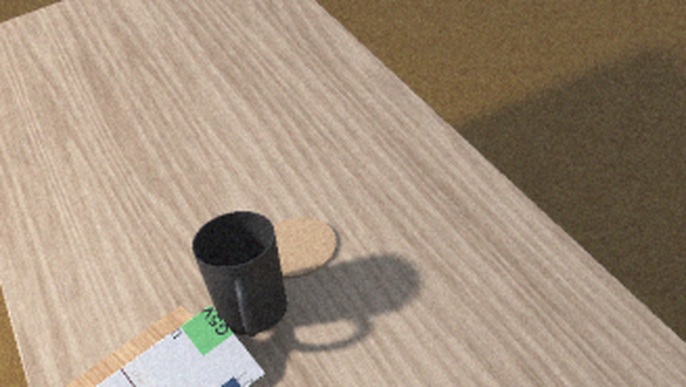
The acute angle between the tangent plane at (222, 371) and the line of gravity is 58°.
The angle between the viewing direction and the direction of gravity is 51°.
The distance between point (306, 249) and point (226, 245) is 99 mm.
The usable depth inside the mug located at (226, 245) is 92 mm.
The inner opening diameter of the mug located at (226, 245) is 78 mm.
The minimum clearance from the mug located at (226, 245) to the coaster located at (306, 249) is 11 mm.
